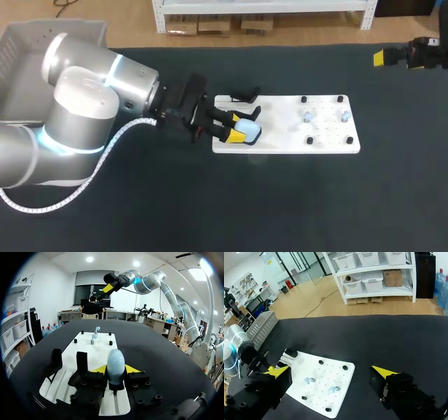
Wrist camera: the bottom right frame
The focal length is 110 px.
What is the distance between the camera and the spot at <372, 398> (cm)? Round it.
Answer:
About 22 centimetres.
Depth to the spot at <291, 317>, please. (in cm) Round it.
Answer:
About 224 centimetres.
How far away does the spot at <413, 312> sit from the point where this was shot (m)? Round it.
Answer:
About 1.16 metres.
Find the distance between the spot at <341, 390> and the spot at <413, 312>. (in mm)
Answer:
About 1432 millimetres.
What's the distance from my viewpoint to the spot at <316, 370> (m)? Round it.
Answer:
About 0.32 metres.
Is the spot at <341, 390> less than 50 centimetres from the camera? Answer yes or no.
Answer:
Yes.
